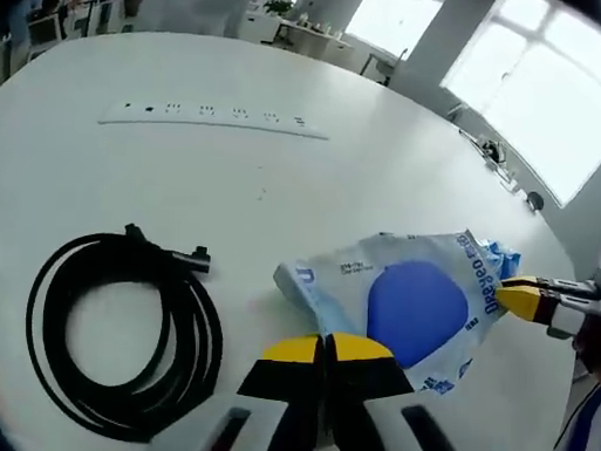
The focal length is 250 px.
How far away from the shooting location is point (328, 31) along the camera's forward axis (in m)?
2.502

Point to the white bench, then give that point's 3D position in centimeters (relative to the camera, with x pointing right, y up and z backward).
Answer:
(332,182), at (3.2, 4.5, -25.1)

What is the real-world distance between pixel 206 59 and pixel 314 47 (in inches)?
122.76

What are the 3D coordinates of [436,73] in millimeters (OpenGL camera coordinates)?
(1447, 1700, -2035)

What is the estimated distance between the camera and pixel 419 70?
7.265 feet

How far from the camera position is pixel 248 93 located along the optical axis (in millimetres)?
330

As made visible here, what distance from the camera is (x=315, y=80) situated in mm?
515

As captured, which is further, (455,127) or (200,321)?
(455,127)

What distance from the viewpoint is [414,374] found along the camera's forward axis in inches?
5.02

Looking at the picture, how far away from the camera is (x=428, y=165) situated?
0.415 meters

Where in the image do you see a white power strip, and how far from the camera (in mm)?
(212, 115), 256 mm

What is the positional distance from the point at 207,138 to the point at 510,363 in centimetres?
41.0

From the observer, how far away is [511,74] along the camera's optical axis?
130.9 centimetres

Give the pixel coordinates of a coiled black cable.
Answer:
(121,334)

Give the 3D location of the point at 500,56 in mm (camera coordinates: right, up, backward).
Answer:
(1865, 1659, -1342)

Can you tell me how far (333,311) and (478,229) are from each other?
350 mm

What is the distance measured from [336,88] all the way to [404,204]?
39.7 centimetres

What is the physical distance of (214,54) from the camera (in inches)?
16.85

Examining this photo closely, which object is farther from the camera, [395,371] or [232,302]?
[232,302]

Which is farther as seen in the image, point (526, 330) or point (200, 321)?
point (526, 330)
